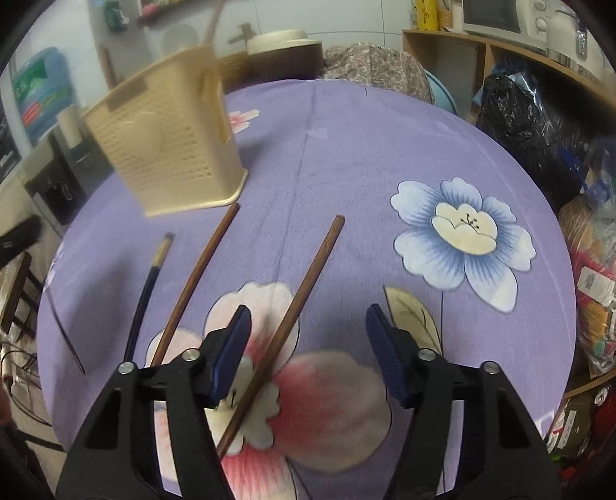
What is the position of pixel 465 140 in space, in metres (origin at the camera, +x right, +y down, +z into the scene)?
(0.216, -0.148, 0.249)

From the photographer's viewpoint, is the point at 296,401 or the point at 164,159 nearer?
the point at 296,401

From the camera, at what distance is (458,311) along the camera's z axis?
0.13 metres

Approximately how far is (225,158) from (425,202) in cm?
18.6

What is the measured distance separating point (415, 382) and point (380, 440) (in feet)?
0.20

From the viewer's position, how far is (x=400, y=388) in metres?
0.07

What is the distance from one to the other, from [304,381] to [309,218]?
0.411 ft

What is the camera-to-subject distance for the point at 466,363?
0.342ft

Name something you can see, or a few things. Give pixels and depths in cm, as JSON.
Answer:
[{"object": "holder", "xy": [169, 142], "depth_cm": 16.4}, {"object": "brown chopstick", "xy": [308, 281], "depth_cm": 15.6}, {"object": "purple flowered cloth", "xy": [347, 146], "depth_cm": 26.0}]

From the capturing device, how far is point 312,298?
0.489ft

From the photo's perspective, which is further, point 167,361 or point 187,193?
point 187,193

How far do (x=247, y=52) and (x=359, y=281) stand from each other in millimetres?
875

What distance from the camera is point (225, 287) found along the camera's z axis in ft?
0.53

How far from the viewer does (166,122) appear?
5.81 inches

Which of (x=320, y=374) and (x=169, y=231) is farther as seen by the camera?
(x=169, y=231)

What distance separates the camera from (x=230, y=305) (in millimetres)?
153

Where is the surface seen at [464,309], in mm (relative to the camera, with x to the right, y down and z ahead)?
(101, 39, 126)

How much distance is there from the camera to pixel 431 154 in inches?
9.17
